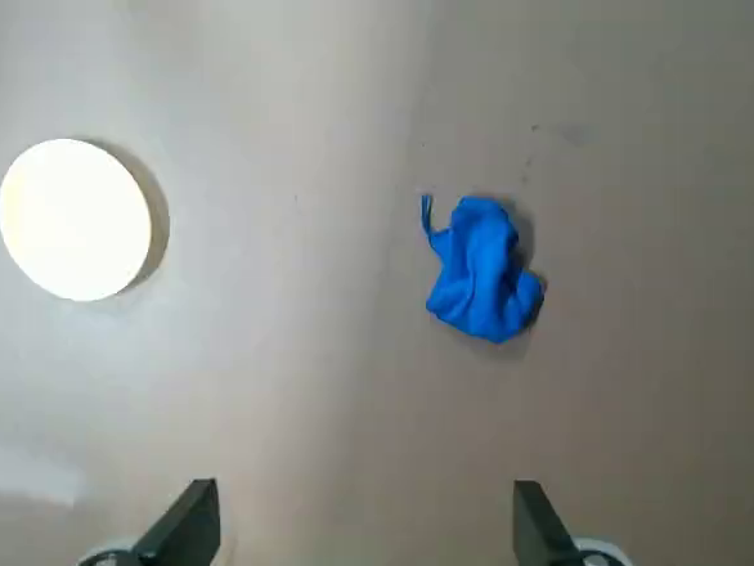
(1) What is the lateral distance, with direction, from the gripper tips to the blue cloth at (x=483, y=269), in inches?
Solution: Right 4.0 in.
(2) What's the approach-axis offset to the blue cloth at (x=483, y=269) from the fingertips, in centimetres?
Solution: 39.3 cm.
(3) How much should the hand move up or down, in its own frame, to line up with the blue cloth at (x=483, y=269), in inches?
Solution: Up 2.1 in.
